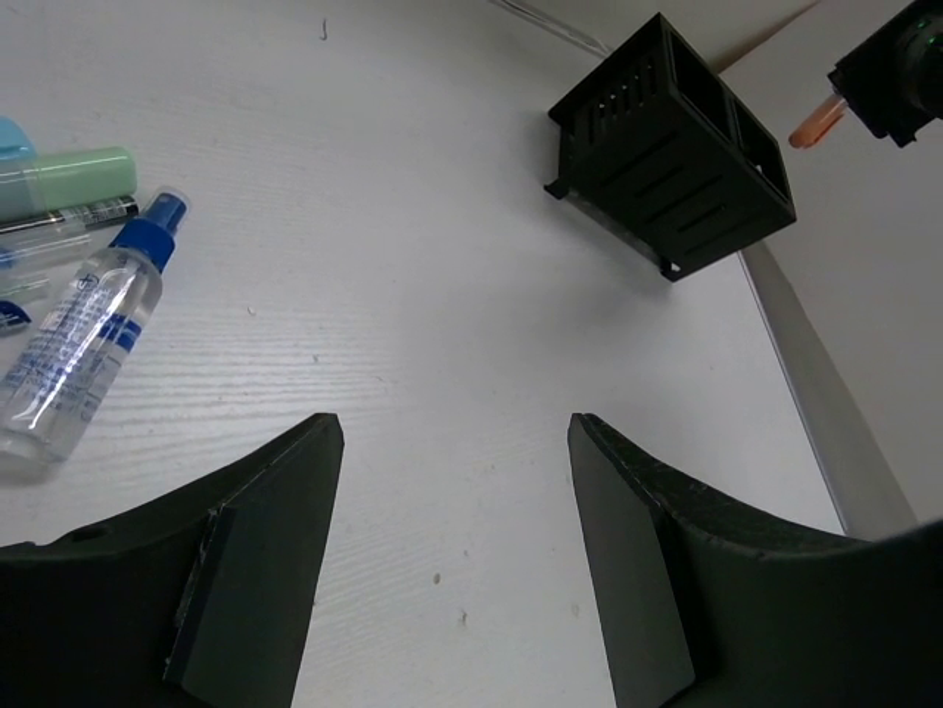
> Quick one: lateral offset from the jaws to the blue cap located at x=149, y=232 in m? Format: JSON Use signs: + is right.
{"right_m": -0.139}
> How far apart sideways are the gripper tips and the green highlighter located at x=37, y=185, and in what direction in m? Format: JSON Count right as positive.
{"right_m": -0.178}
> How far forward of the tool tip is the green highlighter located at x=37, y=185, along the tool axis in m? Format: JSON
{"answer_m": 0.128}
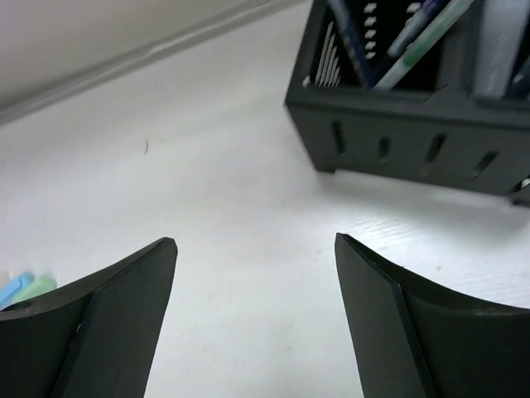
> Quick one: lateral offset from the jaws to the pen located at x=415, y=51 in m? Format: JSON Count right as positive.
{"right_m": 0.101}
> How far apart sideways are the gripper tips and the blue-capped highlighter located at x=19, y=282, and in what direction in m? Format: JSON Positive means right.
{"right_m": -0.287}
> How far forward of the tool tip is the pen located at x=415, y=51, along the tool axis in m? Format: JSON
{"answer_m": 0.126}
